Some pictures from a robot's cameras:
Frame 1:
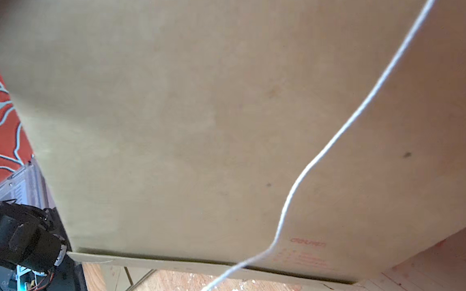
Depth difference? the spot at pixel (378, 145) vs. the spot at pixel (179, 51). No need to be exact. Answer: 4 cm more distance.
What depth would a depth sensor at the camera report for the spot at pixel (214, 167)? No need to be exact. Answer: The depth is 13 cm.
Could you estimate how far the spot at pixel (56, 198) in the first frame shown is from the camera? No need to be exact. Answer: Its depth is about 14 cm.
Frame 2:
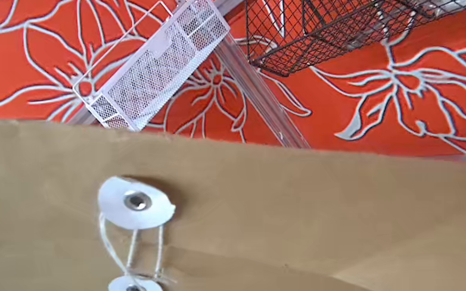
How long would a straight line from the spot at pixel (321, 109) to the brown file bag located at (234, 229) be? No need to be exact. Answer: They're about 76 cm apart.
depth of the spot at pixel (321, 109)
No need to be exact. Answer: Its depth is about 86 cm.
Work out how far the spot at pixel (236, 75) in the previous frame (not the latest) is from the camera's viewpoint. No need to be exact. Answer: 10 cm or so.
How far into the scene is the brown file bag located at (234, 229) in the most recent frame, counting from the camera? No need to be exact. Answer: About 12 cm from the camera.
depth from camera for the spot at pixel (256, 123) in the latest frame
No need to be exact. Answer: Close to 95 cm.
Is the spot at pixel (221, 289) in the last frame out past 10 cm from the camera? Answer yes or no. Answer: yes
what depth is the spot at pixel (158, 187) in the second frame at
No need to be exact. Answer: 11 cm from the camera.
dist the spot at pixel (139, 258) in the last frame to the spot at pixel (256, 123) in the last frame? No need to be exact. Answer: Around 81 cm.
